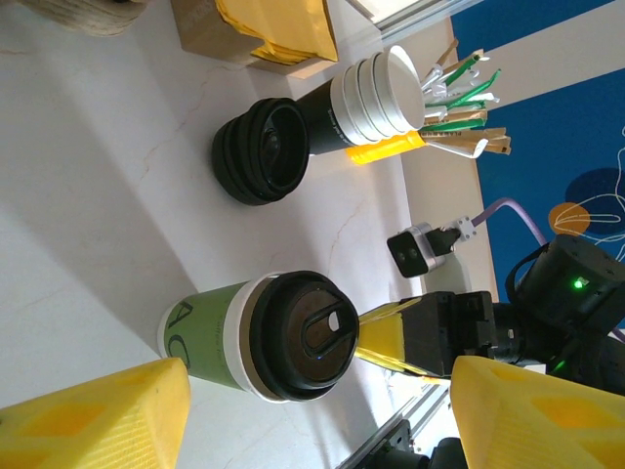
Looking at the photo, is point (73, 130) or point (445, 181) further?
point (445, 181)

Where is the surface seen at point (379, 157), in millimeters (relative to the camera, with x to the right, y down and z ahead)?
(103, -119, 600)

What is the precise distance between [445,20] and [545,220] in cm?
44.2

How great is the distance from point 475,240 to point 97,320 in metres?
0.67

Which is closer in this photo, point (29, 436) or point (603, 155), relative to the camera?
point (29, 436)

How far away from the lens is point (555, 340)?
0.33 m

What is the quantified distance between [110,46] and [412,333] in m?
0.33

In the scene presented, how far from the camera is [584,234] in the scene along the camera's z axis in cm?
64.7

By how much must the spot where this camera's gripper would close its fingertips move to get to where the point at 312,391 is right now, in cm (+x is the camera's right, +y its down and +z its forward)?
(-0.2, 7.0, 16.2)

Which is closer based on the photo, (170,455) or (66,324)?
(170,455)

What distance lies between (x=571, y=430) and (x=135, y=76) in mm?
367

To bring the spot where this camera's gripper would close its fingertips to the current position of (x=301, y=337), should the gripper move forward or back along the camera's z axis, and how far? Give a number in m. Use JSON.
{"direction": "forward", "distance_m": 0.156}

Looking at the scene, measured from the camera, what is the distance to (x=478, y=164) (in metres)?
0.74

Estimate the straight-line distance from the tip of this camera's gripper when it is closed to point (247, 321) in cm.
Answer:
15.6

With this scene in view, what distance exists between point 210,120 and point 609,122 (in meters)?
0.64

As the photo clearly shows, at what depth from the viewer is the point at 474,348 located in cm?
28.2

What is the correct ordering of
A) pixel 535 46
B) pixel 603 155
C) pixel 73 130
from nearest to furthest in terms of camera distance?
pixel 73 130 < pixel 603 155 < pixel 535 46

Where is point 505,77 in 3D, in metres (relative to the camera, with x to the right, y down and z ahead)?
(0.358, -0.291, 0.709)

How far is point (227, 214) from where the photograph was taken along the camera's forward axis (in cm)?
38.4

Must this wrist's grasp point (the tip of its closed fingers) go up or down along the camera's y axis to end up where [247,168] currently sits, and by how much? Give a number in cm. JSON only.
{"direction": "up", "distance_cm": 9.3}

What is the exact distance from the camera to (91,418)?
0.213 feet

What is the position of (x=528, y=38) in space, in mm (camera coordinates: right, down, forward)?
(388, -352, 684)

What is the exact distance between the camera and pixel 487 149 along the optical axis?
1.701ft

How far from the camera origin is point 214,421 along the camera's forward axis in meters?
0.34

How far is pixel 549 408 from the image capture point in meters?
0.07

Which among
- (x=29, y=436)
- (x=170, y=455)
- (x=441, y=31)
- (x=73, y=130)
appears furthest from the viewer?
(x=441, y=31)

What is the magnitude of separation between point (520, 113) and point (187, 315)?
68.7 centimetres
